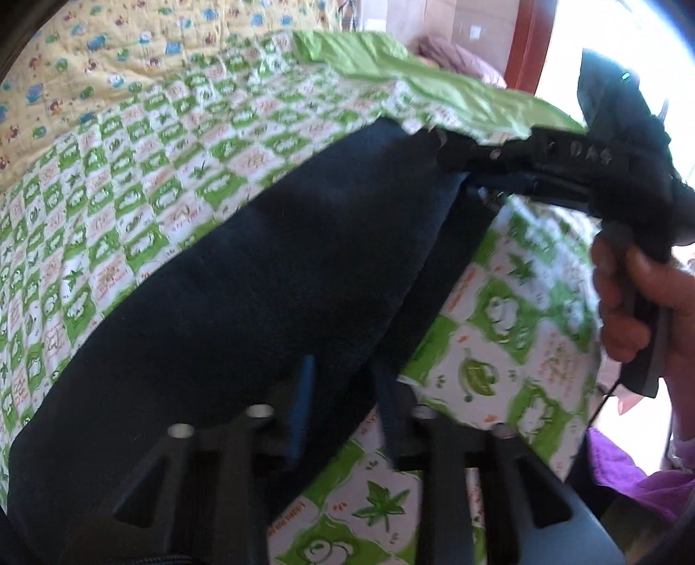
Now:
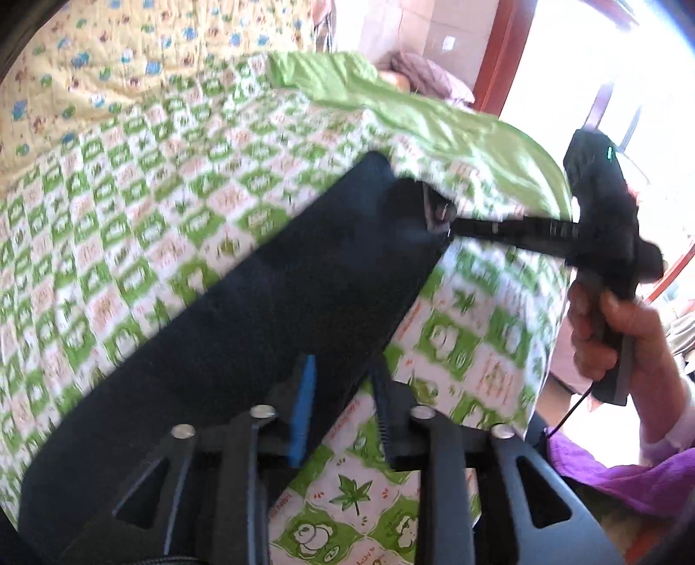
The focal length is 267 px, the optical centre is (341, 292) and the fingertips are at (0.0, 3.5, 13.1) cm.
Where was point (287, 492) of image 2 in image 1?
[300, 501]
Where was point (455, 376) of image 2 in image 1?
[516, 359]
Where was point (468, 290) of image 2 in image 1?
[524, 258]
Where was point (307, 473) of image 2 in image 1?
[328, 478]
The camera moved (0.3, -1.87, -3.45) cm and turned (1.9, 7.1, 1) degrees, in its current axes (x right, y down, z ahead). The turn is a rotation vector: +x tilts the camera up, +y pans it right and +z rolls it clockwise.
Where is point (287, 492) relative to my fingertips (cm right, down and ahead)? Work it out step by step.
Same point in image 1: (300, 501)
Lens distortion: too large to triangulate
Estimated depth ≈ 12.8 cm
Right of the camera ≈ -3.3 cm
Down from the camera ≈ 12.3 cm
From the fingertips = (right, down, depth) − fingertips = (-3.3, 12.3, 12.8) − (0.0, 3.5, 13.1) = (-3.3, 8.8, -0.3) cm
If I closed now, would that point be between the fingertips? no
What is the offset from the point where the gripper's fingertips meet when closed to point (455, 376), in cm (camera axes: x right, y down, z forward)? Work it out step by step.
Same point in image 1: (516, 359)
Lens distortion: too large to triangulate
Estimated depth ≈ 16.6 cm
Right of the camera ≈ 7.9 cm
Down from the camera ≈ 5.8 cm
From the fingertips = (right, down, depth) − fingertips = (7.9, 5.8, 16.6) − (0.0, 3.5, 13.1) = (7.9, 2.3, 3.5) cm
If I closed now, would that point be between the fingertips? no
